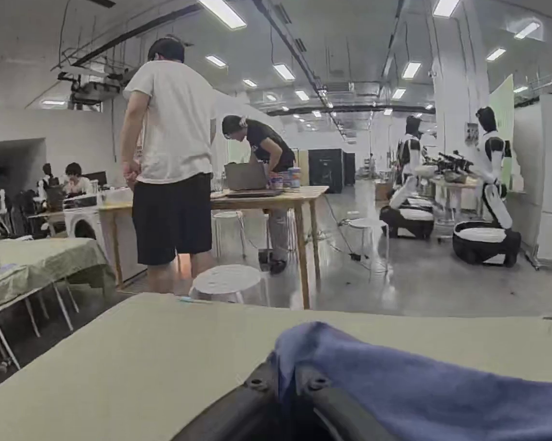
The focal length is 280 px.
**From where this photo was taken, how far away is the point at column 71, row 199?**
Somewhere near 2092 mm.

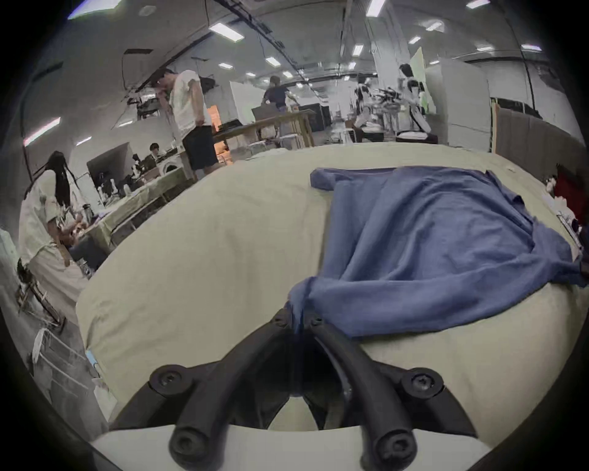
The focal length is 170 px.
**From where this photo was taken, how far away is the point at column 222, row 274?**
Somewhere near 237 mm.

